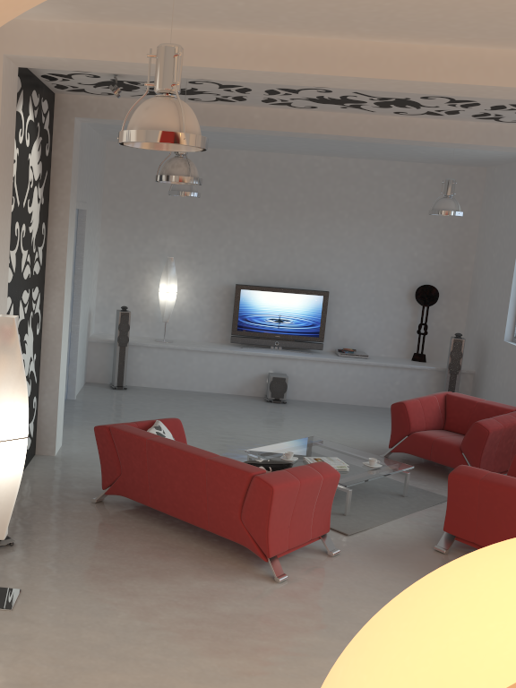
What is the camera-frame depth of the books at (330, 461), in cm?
732.1
